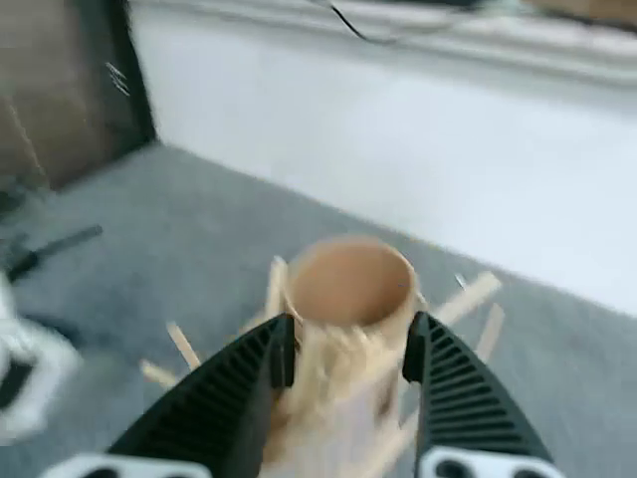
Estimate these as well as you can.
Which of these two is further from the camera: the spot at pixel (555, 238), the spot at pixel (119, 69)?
The spot at pixel (119, 69)
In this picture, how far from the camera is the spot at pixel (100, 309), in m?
0.474 m
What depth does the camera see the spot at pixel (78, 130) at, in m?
0.703 m
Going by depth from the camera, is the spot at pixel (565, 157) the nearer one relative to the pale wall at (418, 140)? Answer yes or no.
Yes
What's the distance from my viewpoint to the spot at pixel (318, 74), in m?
0.540 m
